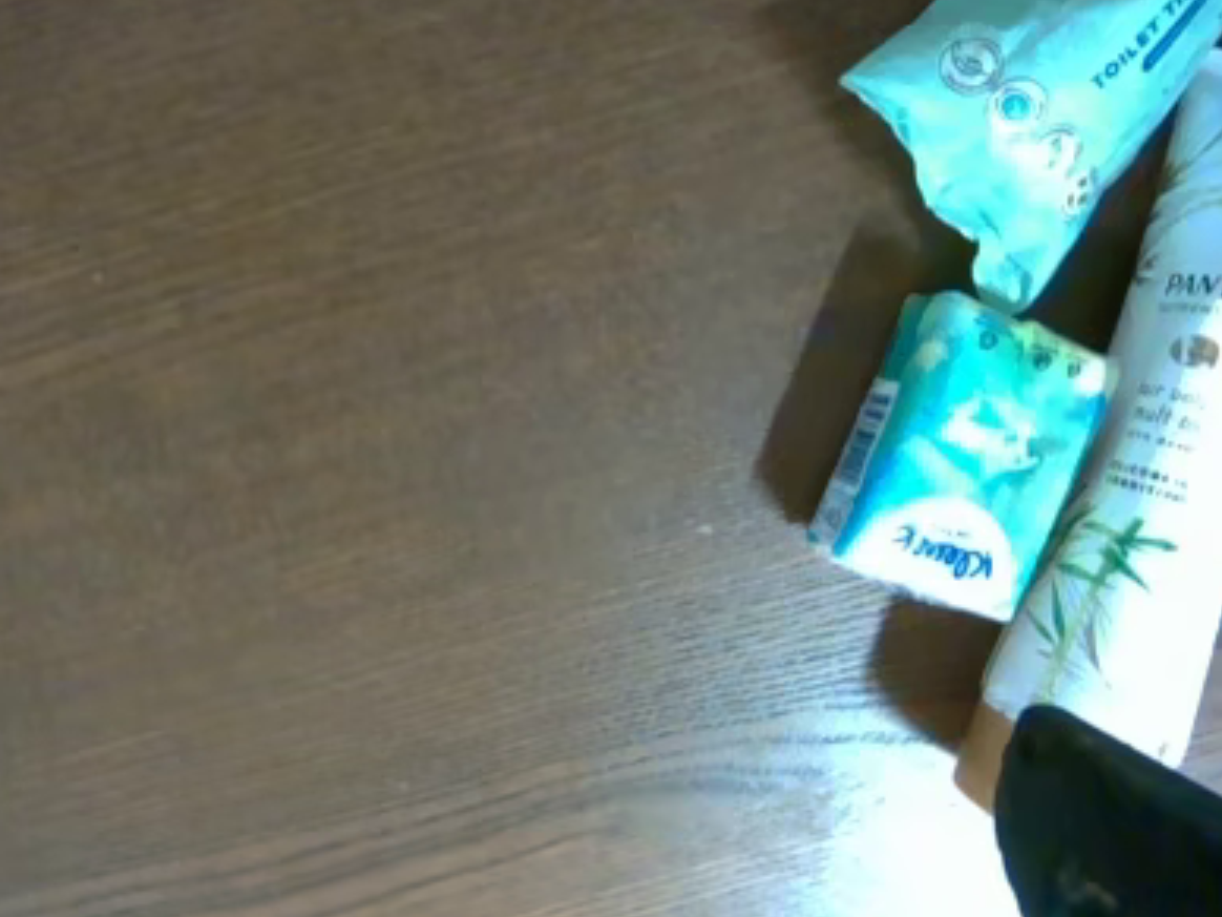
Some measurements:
Should the camera pan left to bring the teal tissue pack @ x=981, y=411 to the centre of the shot?
No
Does the teal tissue pack fall inside the right half of the frame?
Yes
